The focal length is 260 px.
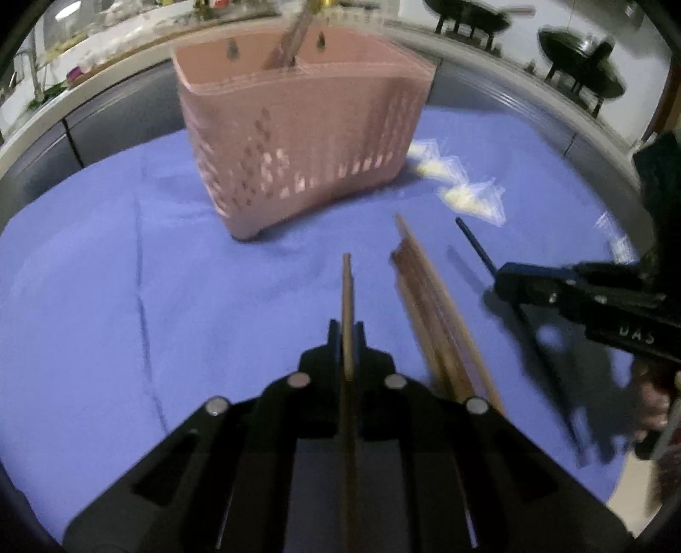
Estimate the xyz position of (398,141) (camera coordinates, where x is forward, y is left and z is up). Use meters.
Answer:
(0.175, -0.040, 0.095)

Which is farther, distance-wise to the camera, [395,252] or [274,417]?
[395,252]

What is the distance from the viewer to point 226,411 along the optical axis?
63 millimetres

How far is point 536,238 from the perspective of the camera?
21.1 centimetres

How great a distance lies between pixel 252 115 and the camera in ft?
0.319

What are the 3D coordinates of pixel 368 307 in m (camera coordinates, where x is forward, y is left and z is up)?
(0.149, -0.014, -0.022)

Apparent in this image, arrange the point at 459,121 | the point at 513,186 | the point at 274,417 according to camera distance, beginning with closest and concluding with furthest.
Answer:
1. the point at 274,417
2. the point at 513,186
3. the point at 459,121

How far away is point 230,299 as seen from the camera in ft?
0.458

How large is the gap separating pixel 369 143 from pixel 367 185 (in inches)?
1.62

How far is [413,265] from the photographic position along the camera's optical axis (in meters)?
0.168

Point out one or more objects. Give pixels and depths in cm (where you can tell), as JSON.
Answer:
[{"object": "wooden chopstick", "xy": [347, 298]}, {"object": "pink basket", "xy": [298, 141], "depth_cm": 12.5}, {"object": "blue cloth", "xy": [128, 277], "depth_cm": 13.3}]

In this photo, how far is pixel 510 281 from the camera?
0.138 m

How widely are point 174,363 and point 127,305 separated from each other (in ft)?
0.180

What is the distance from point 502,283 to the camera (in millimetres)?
143

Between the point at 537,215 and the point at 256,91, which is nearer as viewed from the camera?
the point at 256,91

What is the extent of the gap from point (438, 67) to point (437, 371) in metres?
0.677

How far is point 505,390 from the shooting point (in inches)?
5.16

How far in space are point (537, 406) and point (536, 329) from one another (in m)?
0.060
